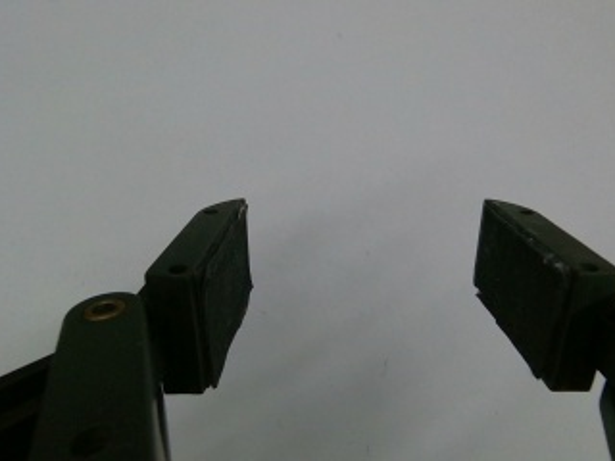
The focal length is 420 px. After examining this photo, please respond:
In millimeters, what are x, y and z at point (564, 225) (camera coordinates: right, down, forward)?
(126, -2, 194)

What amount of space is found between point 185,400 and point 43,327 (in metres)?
0.061

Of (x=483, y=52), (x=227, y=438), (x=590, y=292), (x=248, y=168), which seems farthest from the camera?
(x=483, y=52)

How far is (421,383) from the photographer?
0.159m

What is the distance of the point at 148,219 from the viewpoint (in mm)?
185

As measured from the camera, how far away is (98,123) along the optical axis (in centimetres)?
20.8

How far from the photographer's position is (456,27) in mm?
257

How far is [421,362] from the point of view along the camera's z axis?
16.3 cm

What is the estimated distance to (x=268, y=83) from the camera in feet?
0.743

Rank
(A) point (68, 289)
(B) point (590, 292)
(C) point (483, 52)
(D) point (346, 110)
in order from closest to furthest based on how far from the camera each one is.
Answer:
1. (B) point (590, 292)
2. (A) point (68, 289)
3. (D) point (346, 110)
4. (C) point (483, 52)

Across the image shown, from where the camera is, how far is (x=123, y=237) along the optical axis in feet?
0.592

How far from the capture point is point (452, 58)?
0.798 ft

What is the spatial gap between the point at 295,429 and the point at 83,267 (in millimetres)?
105

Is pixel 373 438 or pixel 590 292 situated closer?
pixel 590 292

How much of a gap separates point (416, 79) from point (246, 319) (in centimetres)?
16.4

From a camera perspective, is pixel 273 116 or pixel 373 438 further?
pixel 273 116

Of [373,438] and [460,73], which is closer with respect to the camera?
[373,438]

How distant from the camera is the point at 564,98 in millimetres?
233

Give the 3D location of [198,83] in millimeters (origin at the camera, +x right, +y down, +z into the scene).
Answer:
(-57, -78, 224)

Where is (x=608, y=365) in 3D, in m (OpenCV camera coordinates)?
(0.054, 0.024, 0.071)

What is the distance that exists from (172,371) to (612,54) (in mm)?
315

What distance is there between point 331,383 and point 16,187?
0.522 feet
